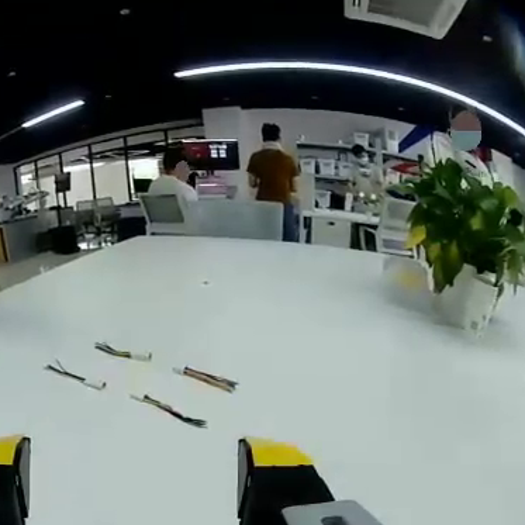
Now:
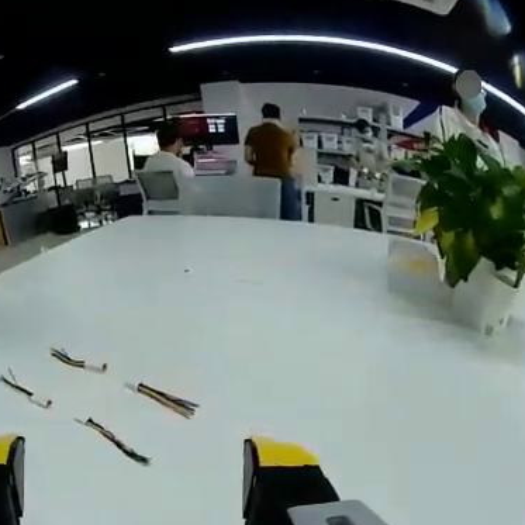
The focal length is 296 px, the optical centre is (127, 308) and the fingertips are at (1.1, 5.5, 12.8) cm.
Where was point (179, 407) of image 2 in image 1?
[224, 385]
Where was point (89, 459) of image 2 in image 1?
[144, 428]
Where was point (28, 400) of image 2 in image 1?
[81, 384]
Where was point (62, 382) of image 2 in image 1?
[112, 368]
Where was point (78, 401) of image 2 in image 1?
[130, 383]
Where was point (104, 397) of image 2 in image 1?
[154, 379]
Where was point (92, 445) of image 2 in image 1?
[147, 416]
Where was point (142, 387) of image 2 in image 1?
[188, 370]
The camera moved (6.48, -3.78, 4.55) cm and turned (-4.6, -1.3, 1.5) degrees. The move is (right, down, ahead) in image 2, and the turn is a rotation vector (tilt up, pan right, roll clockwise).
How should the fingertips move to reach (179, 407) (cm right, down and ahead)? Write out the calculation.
Same point in image 1: (224, 385)
Lens distortion: too large to triangulate
Estimated depth ≈ 27.3 cm
Right of the camera ≈ 5.1 cm
Down from the camera ≈ 9.6 cm
From the fingertips = (right, down, depth) - fingertips = (5.1, 9.6, 27.3) - (1.1, 5.5, 12.8) = (4.0, 4.1, 14.5) cm
Would the fingertips close on that exact spot? no
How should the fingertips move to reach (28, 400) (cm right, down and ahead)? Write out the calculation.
Same point in image 1: (81, 384)
Lens distortion: too large to triangulate
Estimated depth ≈ 30.8 cm
Right of the camera ≈ -11.0 cm
Down from the camera ≈ 10.3 cm
From the fingertips = (right, down, depth) - fingertips = (-11.0, 10.3, 30.8) - (1.1, 5.5, 12.8) = (-12.1, 4.8, 18.0) cm
Would the fingertips close on that exact spot? no
